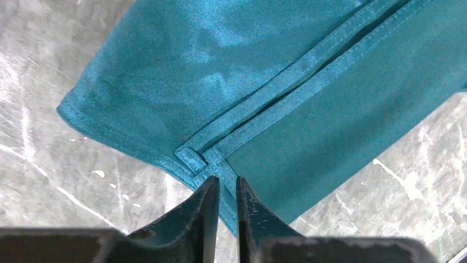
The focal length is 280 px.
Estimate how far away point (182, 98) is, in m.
0.141
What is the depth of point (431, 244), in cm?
26.3
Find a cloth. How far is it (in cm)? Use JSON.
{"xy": [261, 84], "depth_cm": 15.1}
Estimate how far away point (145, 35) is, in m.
0.119
